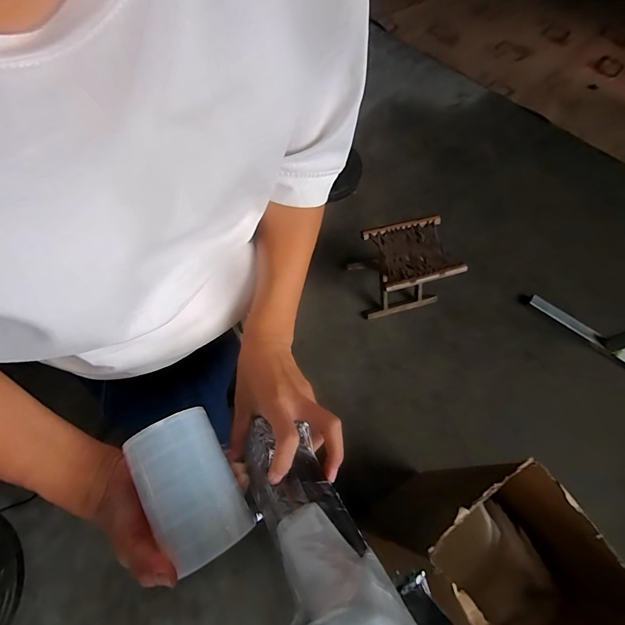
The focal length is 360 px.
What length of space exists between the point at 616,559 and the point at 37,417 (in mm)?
911

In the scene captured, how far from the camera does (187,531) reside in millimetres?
255

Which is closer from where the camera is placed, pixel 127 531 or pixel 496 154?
pixel 127 531

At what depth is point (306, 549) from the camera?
0.781ft

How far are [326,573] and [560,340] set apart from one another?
1.537 metres

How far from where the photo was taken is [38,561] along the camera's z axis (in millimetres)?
971

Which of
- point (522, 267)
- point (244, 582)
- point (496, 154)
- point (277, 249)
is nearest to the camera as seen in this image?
point (277, 249)

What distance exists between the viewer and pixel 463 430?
4.032 feet

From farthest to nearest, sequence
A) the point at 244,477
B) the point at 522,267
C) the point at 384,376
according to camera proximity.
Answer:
the point at 522,267
the point at 384,376
the point at 244,477

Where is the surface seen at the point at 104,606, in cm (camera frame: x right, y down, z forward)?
(-58.5, 81.8, 97.8)

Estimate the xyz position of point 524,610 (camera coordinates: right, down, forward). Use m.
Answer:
(0.436, 0.616, 0.803)

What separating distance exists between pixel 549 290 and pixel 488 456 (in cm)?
72.7

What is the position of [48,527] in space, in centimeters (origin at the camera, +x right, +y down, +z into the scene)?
(-78.5, 63.5, 101.4)

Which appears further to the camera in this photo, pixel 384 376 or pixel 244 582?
pixel 384 376

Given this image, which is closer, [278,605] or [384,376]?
[278,605]

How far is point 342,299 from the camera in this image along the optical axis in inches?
56.78

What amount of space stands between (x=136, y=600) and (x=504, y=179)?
2.171m

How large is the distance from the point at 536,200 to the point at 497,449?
1195mm

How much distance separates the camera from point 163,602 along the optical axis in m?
0.962

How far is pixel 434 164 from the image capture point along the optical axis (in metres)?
1.823

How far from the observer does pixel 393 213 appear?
1.735 meters

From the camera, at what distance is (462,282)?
1498mm

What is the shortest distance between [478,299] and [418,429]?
2.064ft
